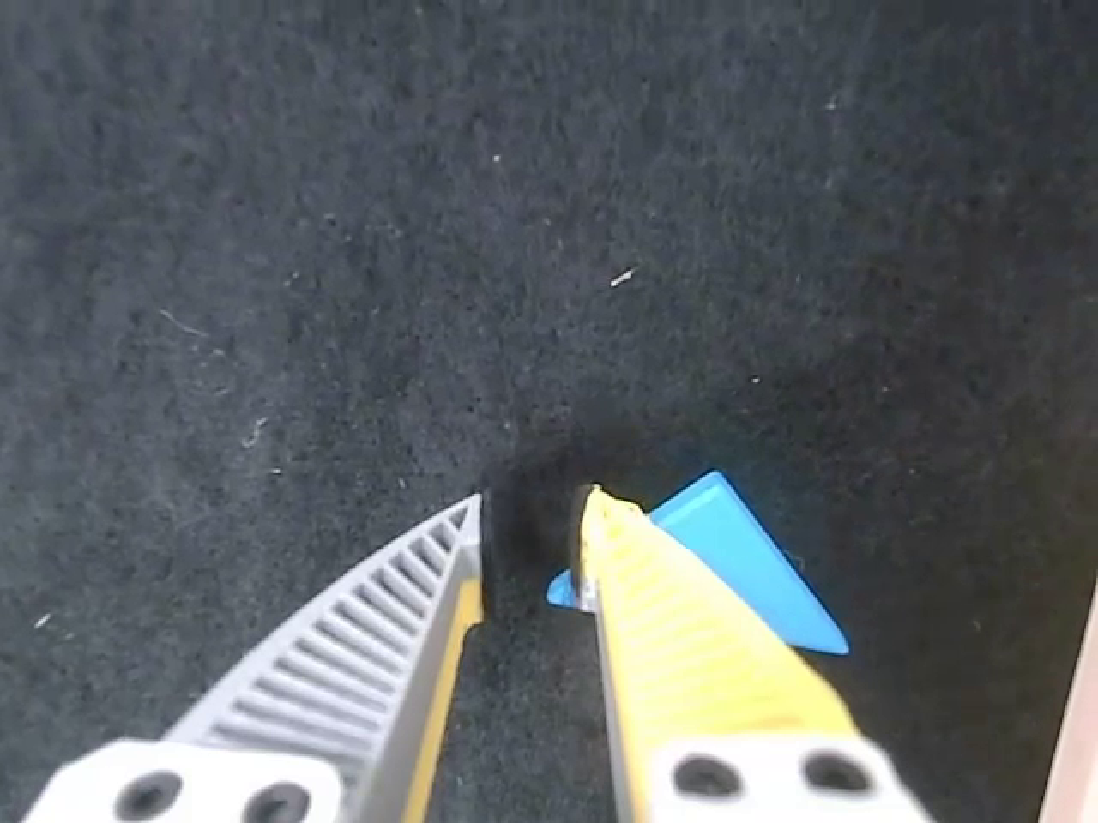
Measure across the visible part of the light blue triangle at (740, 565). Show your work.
Actual size: about 3.2 cm
Opposite edges: (682, 490), (803, 647)
Size in the image = sqrt((803 - 682)^2 + (647 - 490)^2) = 198 px
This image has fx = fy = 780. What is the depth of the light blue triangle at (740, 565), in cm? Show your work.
Distance = focal length * actual size / size in the image = 780 * 3.2 / 198 = 12.6 cm
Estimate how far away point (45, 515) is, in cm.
13.4
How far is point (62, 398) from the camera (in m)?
0.13
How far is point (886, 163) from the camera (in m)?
0.12
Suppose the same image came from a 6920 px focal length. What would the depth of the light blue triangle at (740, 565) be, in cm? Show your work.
Distance = focal length * actual size / size in the image = 6920 * 3.2 / 198 = 111.8 cm
